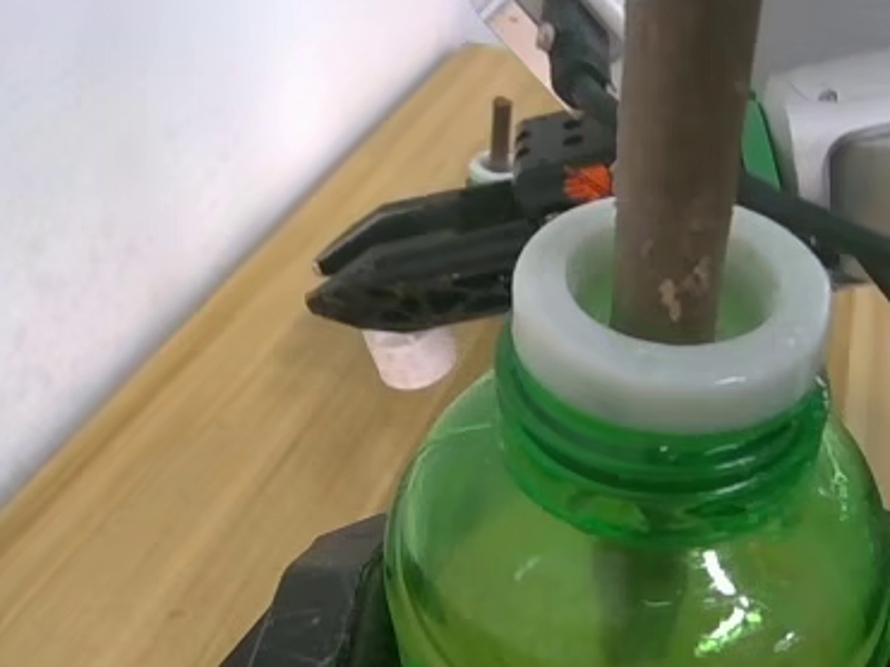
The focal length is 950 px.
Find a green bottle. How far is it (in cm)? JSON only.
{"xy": [646, 584], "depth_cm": 6.4}
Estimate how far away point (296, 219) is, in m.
0.408
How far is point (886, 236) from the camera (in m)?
0.220
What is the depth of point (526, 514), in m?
0.066
